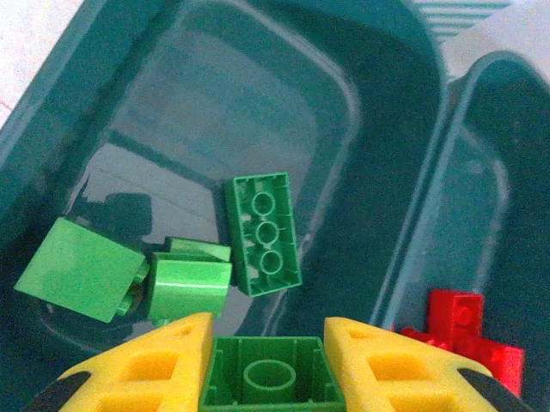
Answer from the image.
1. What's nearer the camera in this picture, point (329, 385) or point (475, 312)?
Comparing how far point (329, 385) and point (475, 312) are from the camera, the nearer is point (329, 385).
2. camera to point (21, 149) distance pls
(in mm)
The depth of point (21, 149) is 109 millimetres.
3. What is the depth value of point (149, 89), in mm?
The distance between the camera and point (149, 89) comes out to 180 millimetres.
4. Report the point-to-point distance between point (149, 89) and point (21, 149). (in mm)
The distance from point (149, 89) to point (21, 149) is 86 millimetres.
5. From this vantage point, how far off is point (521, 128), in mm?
The camera sees point (521, 128) at a depth of 248 millimetres.
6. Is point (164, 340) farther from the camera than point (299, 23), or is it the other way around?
Ranking point (164, 340) and point (299, 23) by depth, the farther comes out as point (299, 23).
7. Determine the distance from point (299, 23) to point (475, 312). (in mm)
distance from point (299, 23) to point (475, 312) is roughly 234 millimetres
